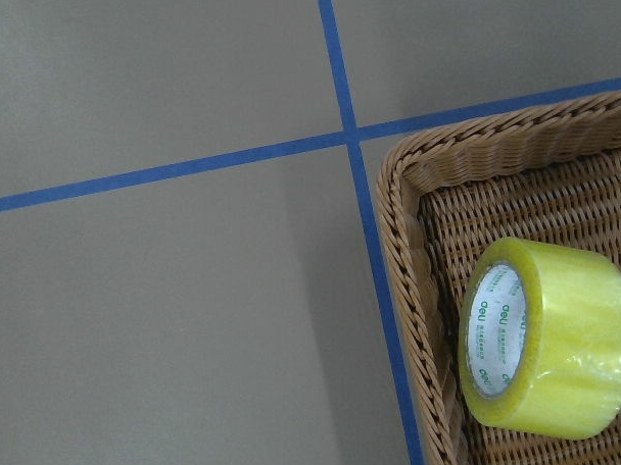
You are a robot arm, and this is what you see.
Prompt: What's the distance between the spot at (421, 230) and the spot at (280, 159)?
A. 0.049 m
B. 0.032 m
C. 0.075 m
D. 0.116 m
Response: D

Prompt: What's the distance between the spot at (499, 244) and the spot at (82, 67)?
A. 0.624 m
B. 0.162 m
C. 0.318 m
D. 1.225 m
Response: C

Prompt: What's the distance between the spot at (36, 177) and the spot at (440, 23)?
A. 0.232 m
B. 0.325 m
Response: B

